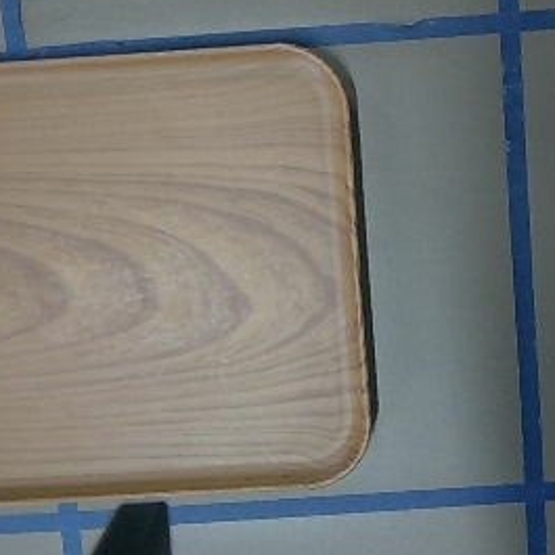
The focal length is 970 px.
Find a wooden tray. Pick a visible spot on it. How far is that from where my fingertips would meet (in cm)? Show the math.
Where the fingertips would meet: at (460, 523), depth ≈ 16.0 cm
Wooden tray: at (51, 277), depth ≈ 49.3 cm
Ahead = object depth - fingertip depth = 49.3 - 16.0 = 33.3 cm
Right of the fingertips ≈ -18.2 cm
Down from the fingertips ≈ -0.6 cm
Distance = √(ahead² + right² + down²) = √(33.3² + (-18.2)² + (-0.6)²) = 38.0 cm
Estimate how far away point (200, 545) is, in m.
0.510
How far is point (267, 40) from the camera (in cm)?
47.9
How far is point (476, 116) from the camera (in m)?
0.482
